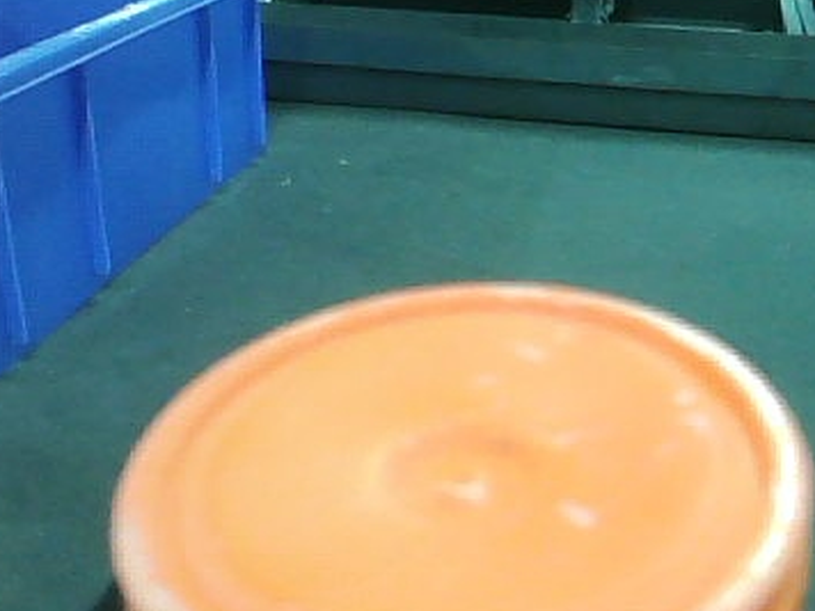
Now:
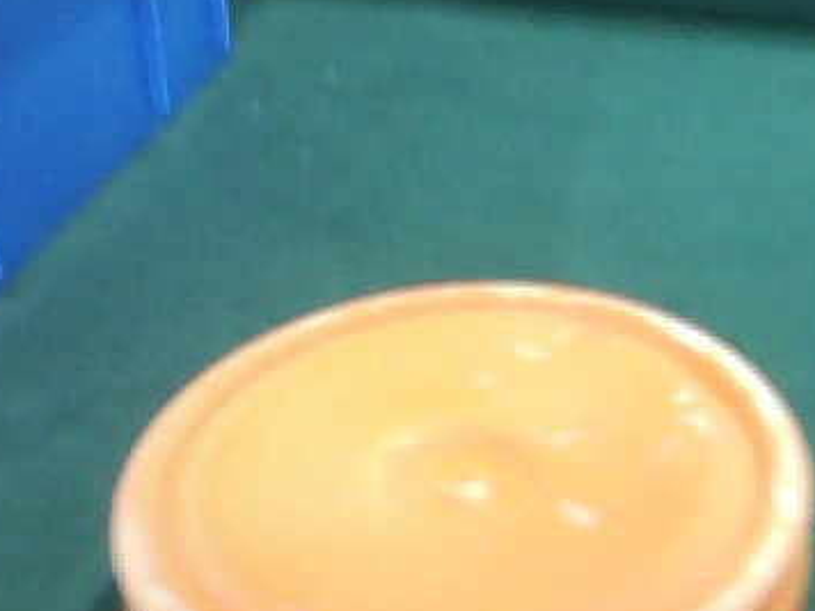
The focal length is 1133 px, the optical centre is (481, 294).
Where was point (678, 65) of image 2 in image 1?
[617, 157]
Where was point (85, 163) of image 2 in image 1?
[163, 206]
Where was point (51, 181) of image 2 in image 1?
[141, 213]
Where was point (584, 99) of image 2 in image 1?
[543, 177]
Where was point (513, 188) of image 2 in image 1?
[489, 229]
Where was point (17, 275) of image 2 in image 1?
[116, 277]
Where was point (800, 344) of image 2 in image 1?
[701, 317]
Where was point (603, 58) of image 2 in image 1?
[558, 152]
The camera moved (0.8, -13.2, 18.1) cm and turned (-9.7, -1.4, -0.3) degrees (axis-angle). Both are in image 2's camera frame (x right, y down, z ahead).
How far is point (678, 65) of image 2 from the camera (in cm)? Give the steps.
Match in image 1: (617, 157)
Lens distortion: small
Corrected for the turn = (617, 157) rotated by (9.7, 1.4, 0.3) degrees = (652, -44)
Shift in y = -44 − 65 = -109 px
Pixels from centre = -44 − 294 = -338 px
Depth = (focal length × move down − pixels from centre × move ahead) ÷ shift = (1133 × (-13.2) − (-338) × 18.1) ÷ (-109) = (-14955.6 − (-6117.8)) ÷ (-109) = -8837.8 ÷ (-109) = 81.1 cm
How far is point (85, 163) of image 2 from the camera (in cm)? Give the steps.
Match in image 1: (163, 206)
Lens distortion: small
Corrected for the turn = (163, 206) rotated by (9.7, 1.4, 0.3) degrees = (185, 8)
Shift in y = 8 − 163 = -155 px
Pixels from centre = 8 − 294 = -286 px
Depth = (focal length × move down − pixels from centre × move ahead) ÷ shift = (1133 × (-13.2) − (-286) × 18.1) ÷ (-155) = (-14955.6 − (-5176.6)) ÷ (-155) = -9779 ÷ (-155) = 63.1 cm
